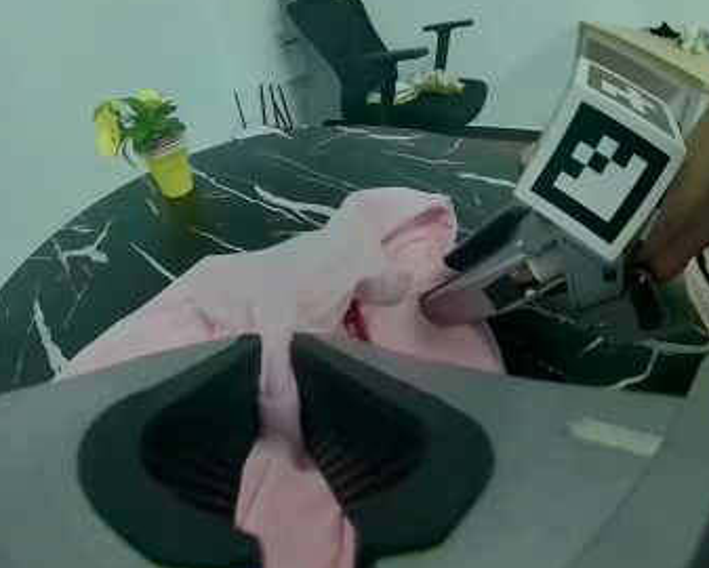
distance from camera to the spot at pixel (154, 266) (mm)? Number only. 314
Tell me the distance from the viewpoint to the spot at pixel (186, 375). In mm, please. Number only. 79
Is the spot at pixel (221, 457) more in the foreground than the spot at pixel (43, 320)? Yes
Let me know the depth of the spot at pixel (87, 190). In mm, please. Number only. 580
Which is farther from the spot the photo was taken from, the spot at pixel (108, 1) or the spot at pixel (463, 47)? spot at pixel (463, 47)
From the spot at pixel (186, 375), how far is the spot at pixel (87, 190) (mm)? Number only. 819
